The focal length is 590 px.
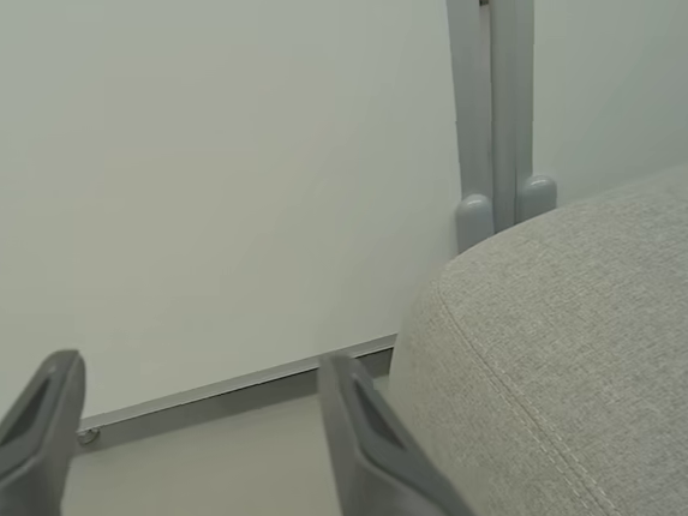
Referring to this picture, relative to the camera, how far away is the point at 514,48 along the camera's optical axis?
0.653 m

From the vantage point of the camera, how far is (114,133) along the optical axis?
1.883 feet

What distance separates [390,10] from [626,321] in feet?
1.282

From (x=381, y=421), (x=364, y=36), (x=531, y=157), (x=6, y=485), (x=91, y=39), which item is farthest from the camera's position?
(x=531, y=157)

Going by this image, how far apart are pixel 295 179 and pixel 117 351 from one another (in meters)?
0.299

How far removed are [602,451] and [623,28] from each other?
516 millimetres

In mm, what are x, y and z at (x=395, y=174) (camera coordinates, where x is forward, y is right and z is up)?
(678, 51, 87)

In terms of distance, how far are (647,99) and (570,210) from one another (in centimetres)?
34.0

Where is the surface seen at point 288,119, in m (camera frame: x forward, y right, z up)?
(0.619, -0.057, 0.139)

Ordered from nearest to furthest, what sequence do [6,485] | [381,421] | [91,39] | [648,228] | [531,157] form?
[6,485] → [381,421] → [648,228] → [91,39] → [531,157]

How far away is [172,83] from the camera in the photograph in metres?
0.570

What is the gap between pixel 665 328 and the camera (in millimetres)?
316

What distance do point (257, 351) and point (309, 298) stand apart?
95 mm

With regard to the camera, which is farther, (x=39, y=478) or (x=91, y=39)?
(x=91, y=39)

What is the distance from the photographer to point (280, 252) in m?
0.682

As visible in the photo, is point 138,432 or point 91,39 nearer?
point 91,39

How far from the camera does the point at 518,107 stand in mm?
681

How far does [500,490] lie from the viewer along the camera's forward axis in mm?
308

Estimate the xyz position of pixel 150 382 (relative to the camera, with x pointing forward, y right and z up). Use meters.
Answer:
(0.717, -0.242, -0.159)

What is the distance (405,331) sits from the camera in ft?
1.457

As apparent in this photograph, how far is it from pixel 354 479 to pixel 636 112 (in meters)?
0.717

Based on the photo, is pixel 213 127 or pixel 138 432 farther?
pixel 138 432

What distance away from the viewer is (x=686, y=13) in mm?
679
